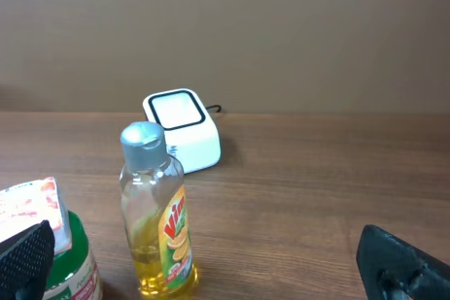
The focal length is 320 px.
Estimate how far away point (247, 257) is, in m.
0.317
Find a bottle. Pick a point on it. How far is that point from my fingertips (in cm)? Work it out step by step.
Where the fingertips would meet: pixel (205, 240), depth ≈ 9.5 cm
Bottle: pixel (154, 204), depth ≈ 22.8 cm
Ahead = object depth - fingertip depth = 22.8 - 9.5 = 13.3 cm
Right of the fingertips ≈ -3.7 cm
Down from the fingertips ≈ 2.3 cm
Distance = sqrt(ahead^2 + right^2 + down^2) = sqrt(13.3^2 + (-3.7)^2 + 2.3^2) = 14.0 cm
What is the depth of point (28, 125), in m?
0.658
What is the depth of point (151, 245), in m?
0.239
